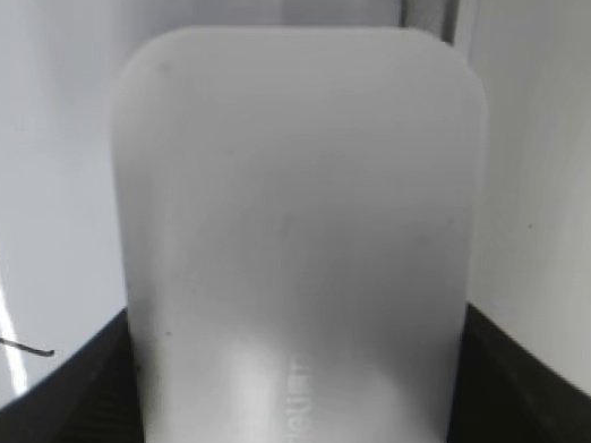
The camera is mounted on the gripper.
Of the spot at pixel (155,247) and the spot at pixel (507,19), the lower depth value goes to the spot at pixel (155,247).
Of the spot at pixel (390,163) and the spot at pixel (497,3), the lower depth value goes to the spot at pixel (390,163).
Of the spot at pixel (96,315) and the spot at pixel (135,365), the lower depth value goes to the spot at pixel (135,365).
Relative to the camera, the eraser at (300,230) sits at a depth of 97 mm.
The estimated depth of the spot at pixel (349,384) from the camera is 106 mm.
